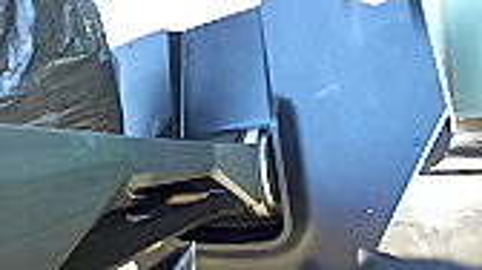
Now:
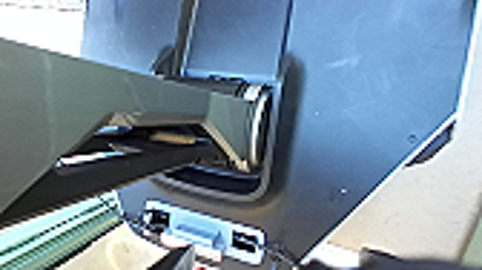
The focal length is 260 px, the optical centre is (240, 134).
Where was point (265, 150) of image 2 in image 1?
[279, 189]
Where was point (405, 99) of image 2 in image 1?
[395, 107]
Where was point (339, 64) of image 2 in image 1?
[324, 93]
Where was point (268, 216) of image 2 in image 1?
[302, 258]
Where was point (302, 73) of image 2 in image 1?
[293, 108]
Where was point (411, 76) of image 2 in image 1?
[392, 86]
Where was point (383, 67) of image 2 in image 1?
[364, 85]
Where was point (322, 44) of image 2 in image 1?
[304, 80]
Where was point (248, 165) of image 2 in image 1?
[266, 207]
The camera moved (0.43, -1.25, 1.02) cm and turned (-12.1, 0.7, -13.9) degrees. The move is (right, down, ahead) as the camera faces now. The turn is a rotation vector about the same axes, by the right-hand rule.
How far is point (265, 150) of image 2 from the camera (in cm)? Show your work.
Match in image 1: (279, 189)
Lens distortion: small
With the camera's turn undone = (279, 189) rotated by (12.1, -0.7, 13.9) degrees = (267, 141)
Disparity in y = 141 - 150 = -9 px, too small to triangulate
Depth ≈ 36.8 cm
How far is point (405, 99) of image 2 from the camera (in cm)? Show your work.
Match in image 1: (395, 107)
Lens distortion: small
With the camera's turn undone = (395, 107) rotated by (12.1, -0.7, 13.9) degrees = (404, 90)
Disparity in y = 90 - 99 = -9 px, too small to triangulate
Depth ≈ 34.4 cm
